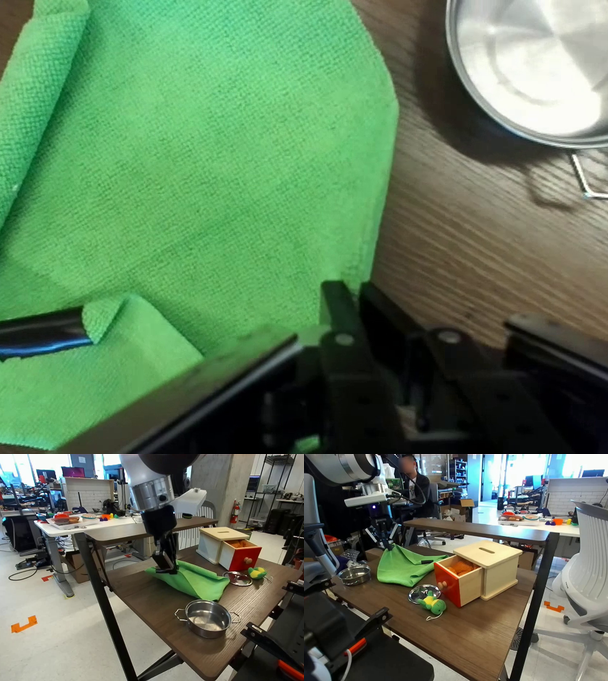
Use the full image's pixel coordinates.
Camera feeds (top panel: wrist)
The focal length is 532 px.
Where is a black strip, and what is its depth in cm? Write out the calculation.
Location: (37, 332)
Opposite edges: (34, 316), (41, 354)
Size in pixels = sqrt((41 - 34)^2 + (354 - 316)^2) = 39 px
Real size ≈ 1.7 cm
Distance = focal length * real size / size in pixels = 532 * 1.7 / 39 = 23.2 cm
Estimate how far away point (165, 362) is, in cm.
22.8
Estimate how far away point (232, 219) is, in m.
0.233
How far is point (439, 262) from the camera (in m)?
0.235
